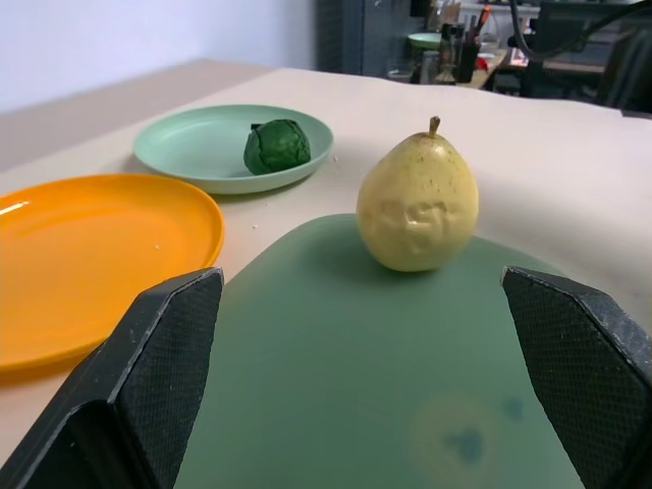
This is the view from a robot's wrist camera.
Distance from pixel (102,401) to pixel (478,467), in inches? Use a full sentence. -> Measured in 3D, the distance from pixel (478,467) to pixel (102,401) is 6.1in.
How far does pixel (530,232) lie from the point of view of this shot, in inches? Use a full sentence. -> The range from the camera to pixel (530,232) is 11.9in.
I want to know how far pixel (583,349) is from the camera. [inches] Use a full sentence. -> The range from the camera to pixel (583,349) is 2.7in.
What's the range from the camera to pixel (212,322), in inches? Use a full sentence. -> From the viewpoint of this photo, pixel (212,322) is 3.6in away.
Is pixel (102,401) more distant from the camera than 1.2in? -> Yes.
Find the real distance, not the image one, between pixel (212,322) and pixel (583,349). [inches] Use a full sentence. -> The real-world distance between pixel (212,322) and pixel (583,349) is approximately 2.9in.
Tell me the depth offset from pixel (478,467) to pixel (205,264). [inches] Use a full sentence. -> The difference in camera distance, pixel (205,264) minus pixel (478,467), is 3.8in.
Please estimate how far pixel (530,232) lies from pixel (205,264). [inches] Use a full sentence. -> As the crow flies, pixel (530,232) to pixel (205,264) is 9.3in.
